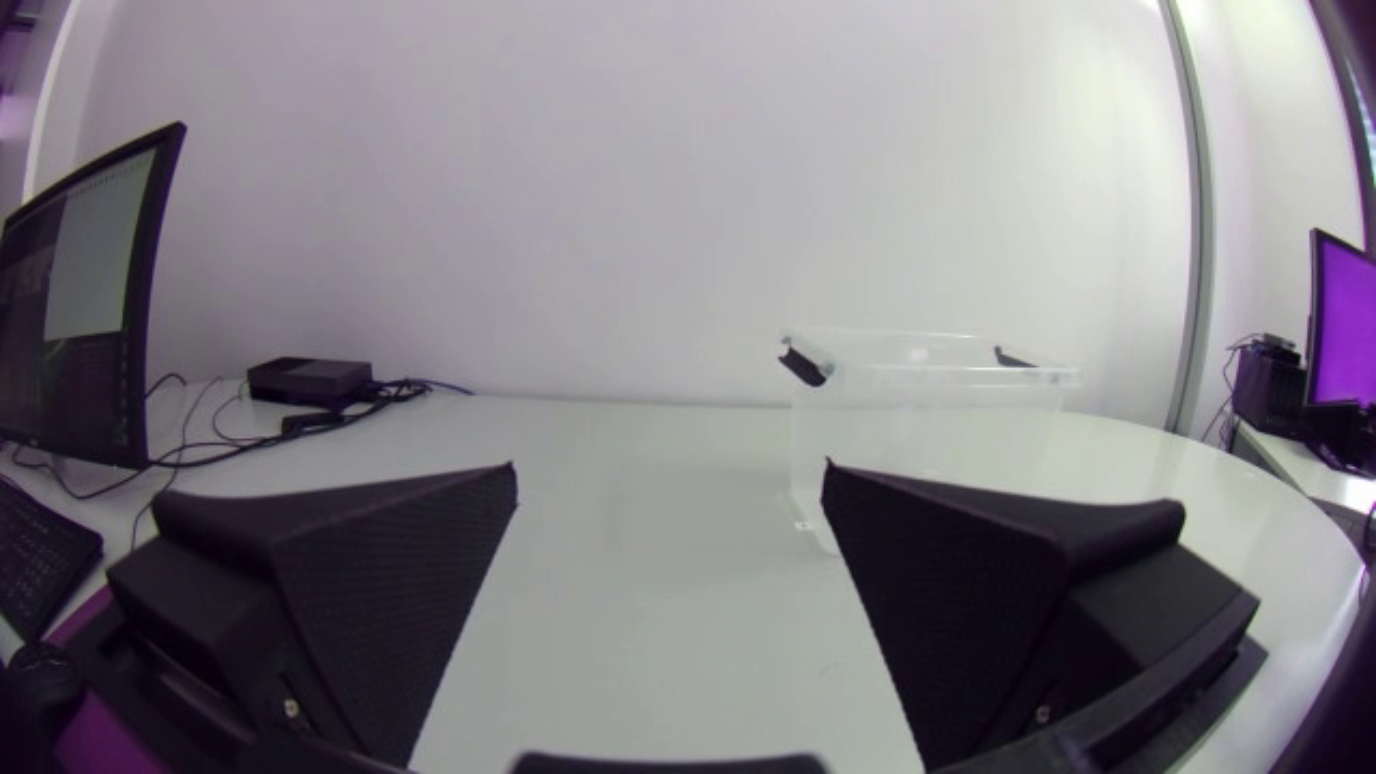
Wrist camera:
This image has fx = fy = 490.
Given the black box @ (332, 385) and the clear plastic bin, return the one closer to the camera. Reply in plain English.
Of the black box @ (332, 385) and the clear plastic bin, the shallower in depth is the clear plastic bin.
